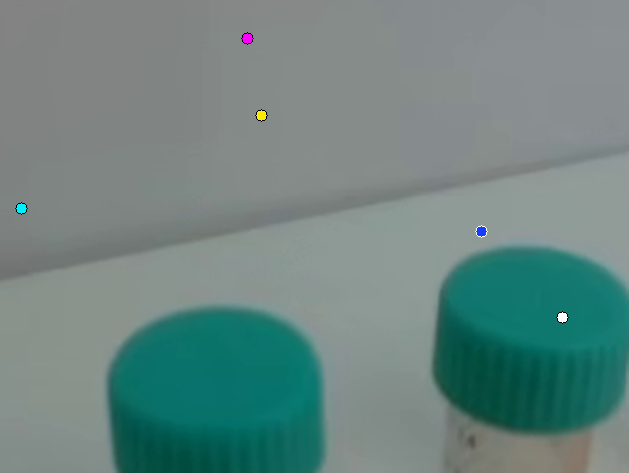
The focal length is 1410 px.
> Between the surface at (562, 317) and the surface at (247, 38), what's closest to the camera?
the surface at (562, 317)
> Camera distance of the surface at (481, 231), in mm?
about 382 millimeters
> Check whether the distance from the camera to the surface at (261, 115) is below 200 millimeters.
no
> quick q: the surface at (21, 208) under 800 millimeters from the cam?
yes
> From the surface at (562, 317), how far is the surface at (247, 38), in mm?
about 221 millimeters
